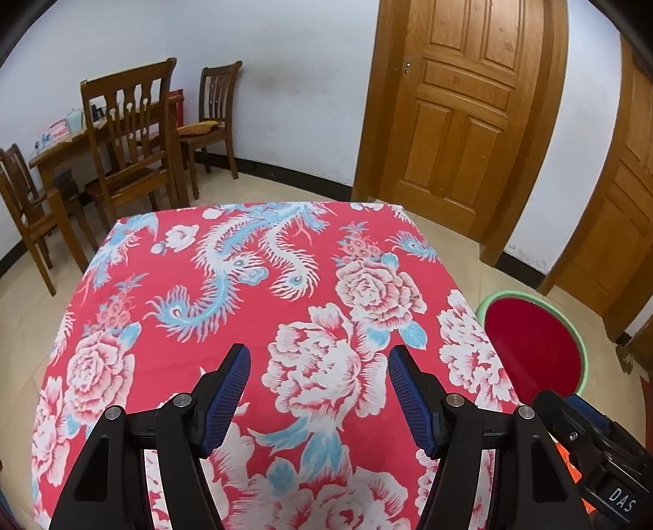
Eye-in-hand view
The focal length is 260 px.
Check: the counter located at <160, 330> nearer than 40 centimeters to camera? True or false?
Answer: true
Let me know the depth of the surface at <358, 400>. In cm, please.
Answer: 21.0 centimeters
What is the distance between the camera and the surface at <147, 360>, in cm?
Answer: 20.6 centimeters
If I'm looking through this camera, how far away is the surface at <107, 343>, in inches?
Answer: 8.2 inches
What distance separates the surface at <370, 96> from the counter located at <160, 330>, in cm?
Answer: 141.0 centimeters
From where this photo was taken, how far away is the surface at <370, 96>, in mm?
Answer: 1165 millimeters
